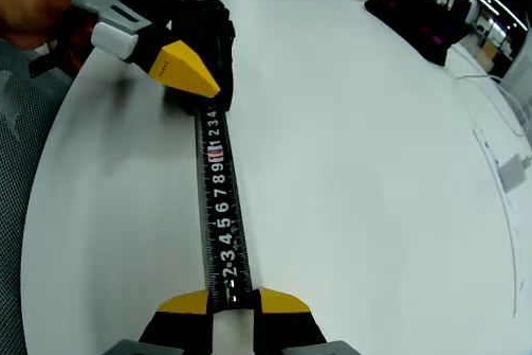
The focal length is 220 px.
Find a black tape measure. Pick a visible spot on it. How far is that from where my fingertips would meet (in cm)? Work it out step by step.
Where the fingertips would meet: pixel (241, 280), depth ≈ 12.5 cm
Black tape measure: pixel (230, 285), depth ≈ 10.7 cm
Forward = object depth - fingertip depth = 10.7 - 12.5 = -1.8 cm
Right of the fingertips ≈ -0.6 cm
Down from the fingertips ≈ -0.6 cm
Total distance = sqrt(forward^2 + right^2 + down^2) = sqrt((-1.8)^2 + (-0.6)^2 + (-0.6)^2) = 2.0 cm
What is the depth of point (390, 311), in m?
0.111
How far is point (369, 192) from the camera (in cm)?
15.1
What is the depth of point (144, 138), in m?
0.185
